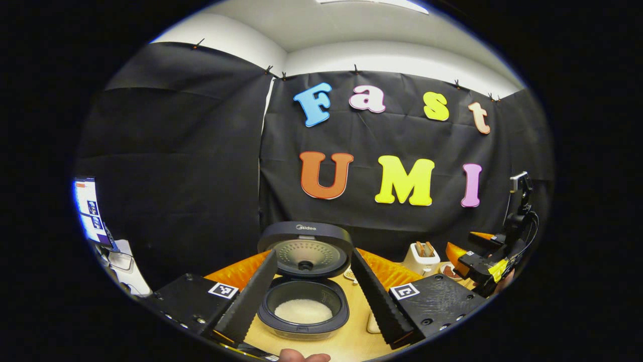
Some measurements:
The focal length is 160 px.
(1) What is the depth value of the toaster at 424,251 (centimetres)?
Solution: 52.5cm
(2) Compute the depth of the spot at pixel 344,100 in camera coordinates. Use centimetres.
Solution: 87.2cm
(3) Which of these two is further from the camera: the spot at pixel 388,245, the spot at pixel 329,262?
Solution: The spot at pixel 388,245
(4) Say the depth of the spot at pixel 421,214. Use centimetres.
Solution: 72.3cm
